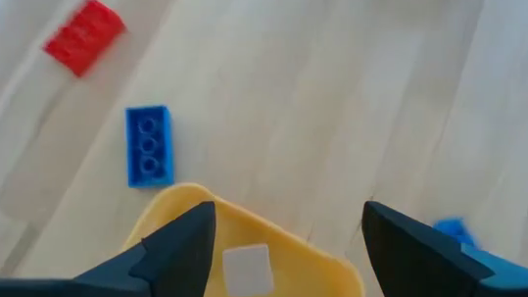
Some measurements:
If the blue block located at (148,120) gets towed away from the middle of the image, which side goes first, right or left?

left

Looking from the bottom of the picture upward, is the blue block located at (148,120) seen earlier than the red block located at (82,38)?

yes

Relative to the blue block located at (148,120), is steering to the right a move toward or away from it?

away from

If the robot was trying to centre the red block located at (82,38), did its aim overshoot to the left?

no

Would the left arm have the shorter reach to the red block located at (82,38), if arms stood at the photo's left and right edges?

yes

